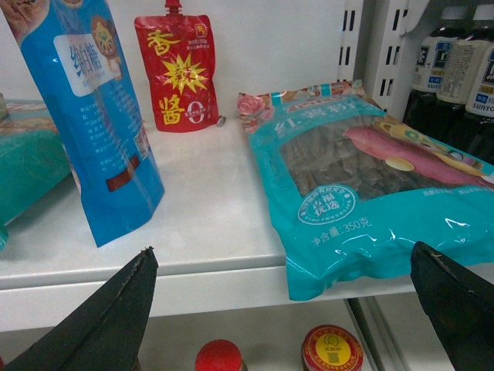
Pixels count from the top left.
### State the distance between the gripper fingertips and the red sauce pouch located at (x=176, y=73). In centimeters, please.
It measures 38.5 centimeters.

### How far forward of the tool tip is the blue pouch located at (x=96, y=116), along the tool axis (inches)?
It's 4.9 inches.

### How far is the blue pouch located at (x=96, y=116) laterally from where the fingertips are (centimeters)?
Approximately 10.9 centimeters left.

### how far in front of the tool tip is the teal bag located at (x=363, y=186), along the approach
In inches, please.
4.9 inches or so.

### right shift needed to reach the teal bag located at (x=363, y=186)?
Yes

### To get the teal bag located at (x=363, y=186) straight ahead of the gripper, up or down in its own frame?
Shift down.

